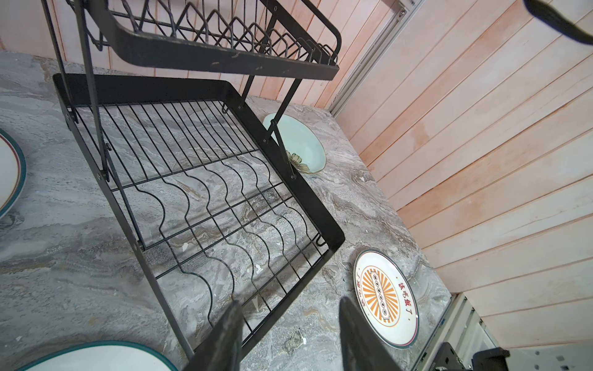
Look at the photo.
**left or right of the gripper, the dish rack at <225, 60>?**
left

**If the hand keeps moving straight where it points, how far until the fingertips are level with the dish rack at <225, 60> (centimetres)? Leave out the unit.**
12.8

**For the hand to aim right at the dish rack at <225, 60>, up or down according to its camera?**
up

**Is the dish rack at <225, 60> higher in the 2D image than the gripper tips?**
yes

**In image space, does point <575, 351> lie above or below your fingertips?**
below

